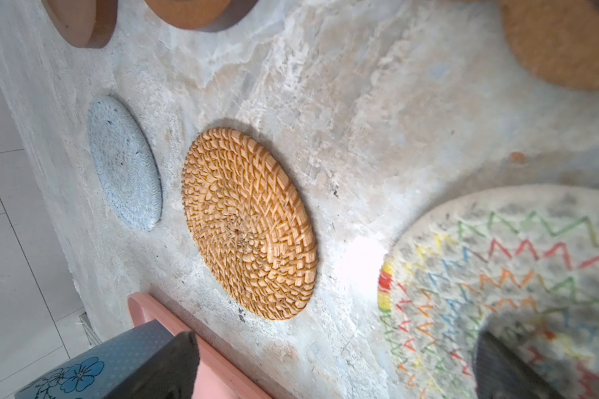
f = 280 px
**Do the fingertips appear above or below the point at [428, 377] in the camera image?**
above

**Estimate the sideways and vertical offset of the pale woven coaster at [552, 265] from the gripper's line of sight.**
6.3cm to the right / 3.5cm up

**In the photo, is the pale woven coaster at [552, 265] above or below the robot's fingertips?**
above

